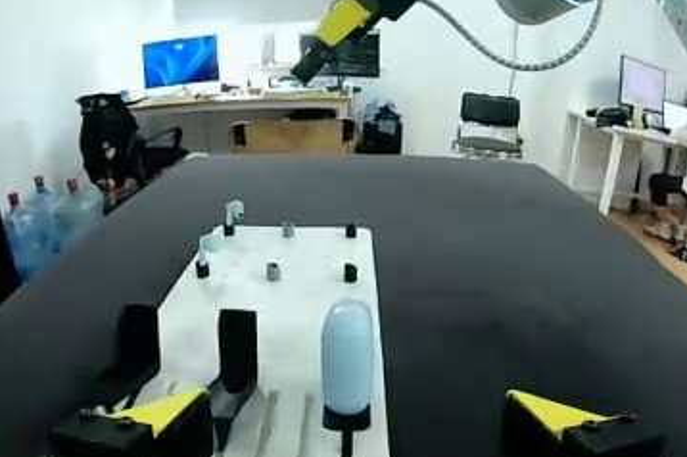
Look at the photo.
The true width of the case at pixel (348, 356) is 2.2 centimetres.
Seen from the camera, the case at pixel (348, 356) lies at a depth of 16.5 centimetres.
